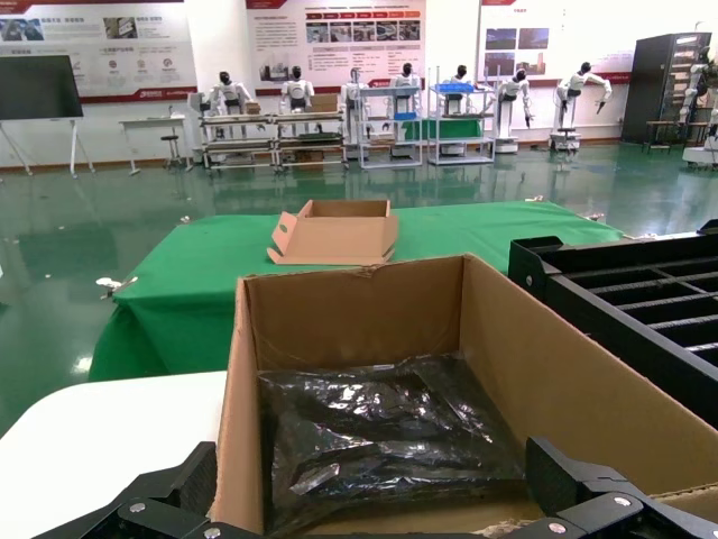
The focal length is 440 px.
Please determine whether the box @ (x=348, y=314) is closer to the camera than the packaging @ (x=381, y=432).
A) Yes
B) No
Answer: B) No
Quick one: depth of pixel (x=42, y=235)?
A) 1.2 meters
B) 7.4 meters
C) 4.0 meters
D) 2.2 meters
Answer: C) 4.0 meters
I want to know how far pixel (x=359, y=63) is from the camera.
A) 30.7 meters
B) 4.3 meters
C) 15.9 meters
D) 8.3 meters
Answer: D) 8.3 meters
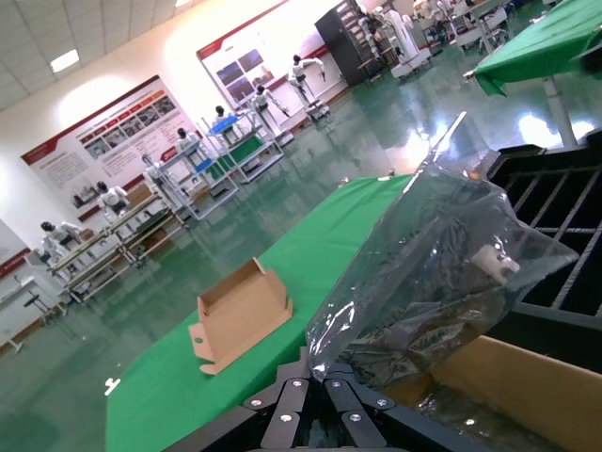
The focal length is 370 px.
Please determine whether the brown box @ (x=532, y=386) is closer to the camera than the black container @ (x=554, y=184).
A) Yes
B) No
Answer: A) Yes
Quick one: depth of pixel (x=420, y=64)?
A) 12.1 meters
B) 6.8 meters
Answer: B) 6.8 meters
I want to know how far the flat cardboard tray @ (x=239, y=315) is from the camera.
A) 0.6 meters
B) 0.3 meters
C) 1.1 meters
D) 1.9 meters
Answer: C) 1.1 meters
